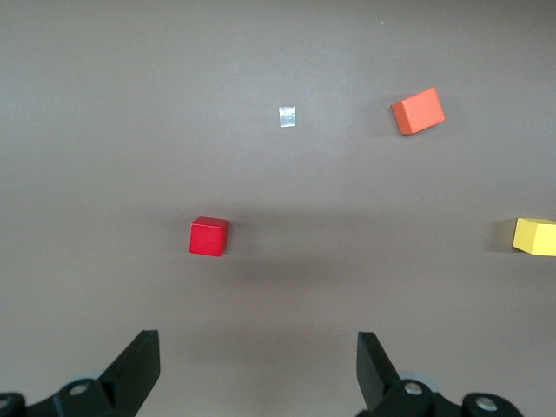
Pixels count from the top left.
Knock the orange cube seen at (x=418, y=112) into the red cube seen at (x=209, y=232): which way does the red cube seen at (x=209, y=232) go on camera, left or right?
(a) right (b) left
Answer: b
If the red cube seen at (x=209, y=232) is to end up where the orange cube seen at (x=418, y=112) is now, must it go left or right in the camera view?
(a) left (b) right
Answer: b
